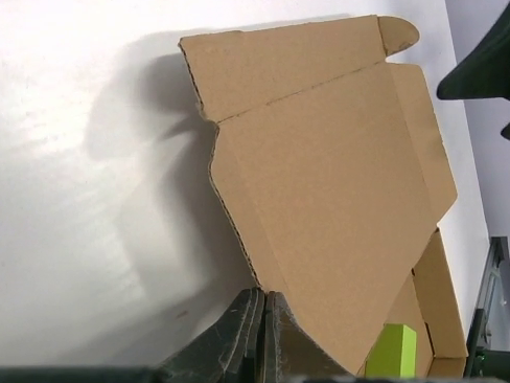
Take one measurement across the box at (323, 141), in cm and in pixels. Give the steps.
Physical size ≈ 16.7 cm
Edge pixels: (297, 25), (370, 349)
Size in the image = sqrt((370 - 297)^2 + (349 - 25)^2) = 332 px
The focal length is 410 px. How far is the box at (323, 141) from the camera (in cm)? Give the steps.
Distance = focal length * physical size / size in the image = 410 * 16.7 / 332 = 20.6 cm
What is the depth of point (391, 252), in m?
0.25
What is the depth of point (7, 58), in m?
0.11
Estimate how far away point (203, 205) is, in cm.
16.6
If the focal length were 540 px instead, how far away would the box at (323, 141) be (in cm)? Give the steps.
Distance = focal length * physical size / size in the image = 540 * 16.7 / 332 = 27.2 cm
